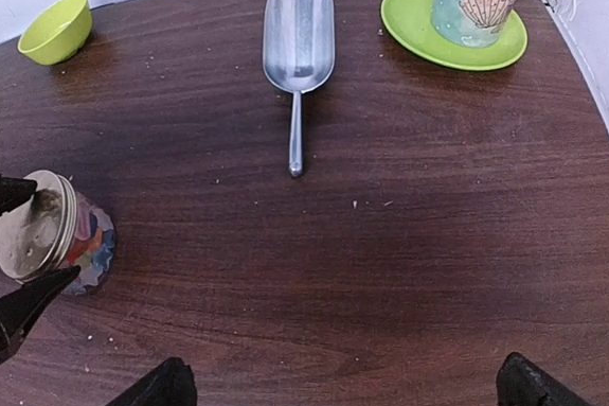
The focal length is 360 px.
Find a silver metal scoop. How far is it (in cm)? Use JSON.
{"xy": [299, 43], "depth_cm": 27.1}
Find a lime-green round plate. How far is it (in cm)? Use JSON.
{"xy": [408, 3], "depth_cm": 34.0}
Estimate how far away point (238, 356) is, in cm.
21.0
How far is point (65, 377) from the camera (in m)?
0.20
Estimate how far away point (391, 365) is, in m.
0.21
